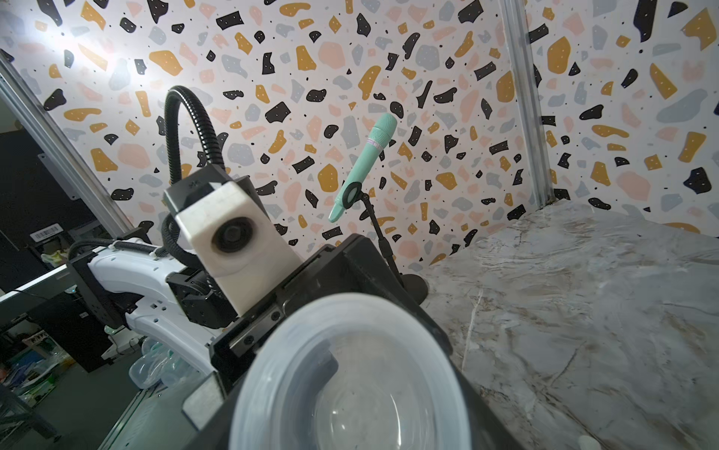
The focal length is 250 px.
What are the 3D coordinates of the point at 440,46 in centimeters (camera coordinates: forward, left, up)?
(60.0, -20.5, 39.4)

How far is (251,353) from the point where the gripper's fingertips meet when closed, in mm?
78

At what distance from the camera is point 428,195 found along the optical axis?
2.280 feet

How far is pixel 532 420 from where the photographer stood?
12.33 inches

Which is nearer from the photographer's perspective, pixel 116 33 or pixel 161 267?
pixel 161 267

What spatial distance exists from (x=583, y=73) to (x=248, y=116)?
28.48 inches

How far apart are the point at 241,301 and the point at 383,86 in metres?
0.605

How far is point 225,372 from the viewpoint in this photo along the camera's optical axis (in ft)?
0.430

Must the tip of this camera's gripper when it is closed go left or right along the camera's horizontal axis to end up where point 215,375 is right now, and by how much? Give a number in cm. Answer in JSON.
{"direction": "left", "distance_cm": 5.9}

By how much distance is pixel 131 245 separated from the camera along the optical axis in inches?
11.95

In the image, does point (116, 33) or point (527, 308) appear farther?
point (116, 33)

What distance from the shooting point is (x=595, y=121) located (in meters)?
0.528

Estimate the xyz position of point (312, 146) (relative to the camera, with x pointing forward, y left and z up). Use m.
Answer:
(0.627, 0.104, 0.180)

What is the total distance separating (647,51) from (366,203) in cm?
52.3

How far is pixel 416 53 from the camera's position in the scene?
600mm

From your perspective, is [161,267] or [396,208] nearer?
[161,267]

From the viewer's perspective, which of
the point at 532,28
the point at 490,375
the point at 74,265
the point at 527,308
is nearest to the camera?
the point at 74,265

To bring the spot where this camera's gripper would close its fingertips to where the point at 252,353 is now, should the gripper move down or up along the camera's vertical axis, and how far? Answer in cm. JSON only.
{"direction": "down", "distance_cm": 1.8}

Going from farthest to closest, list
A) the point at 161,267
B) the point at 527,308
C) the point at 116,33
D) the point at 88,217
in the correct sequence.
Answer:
the point at 88,217, the point at 116,33, the point at 527,308, the point at 161,267

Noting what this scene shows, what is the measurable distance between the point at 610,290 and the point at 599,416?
0.206m

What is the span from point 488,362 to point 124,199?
0.818 meters

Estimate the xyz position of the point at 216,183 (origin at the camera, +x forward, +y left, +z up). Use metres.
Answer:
(0.111, 0.061, 0.017)

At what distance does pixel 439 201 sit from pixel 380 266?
0.599 meters

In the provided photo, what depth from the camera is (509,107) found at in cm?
65.4

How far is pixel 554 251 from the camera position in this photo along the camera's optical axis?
52.7 centimetres

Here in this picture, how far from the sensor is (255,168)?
62.1cm

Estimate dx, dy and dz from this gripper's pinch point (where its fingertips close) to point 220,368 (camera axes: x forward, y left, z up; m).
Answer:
(0.039, 0.072, -0.022)
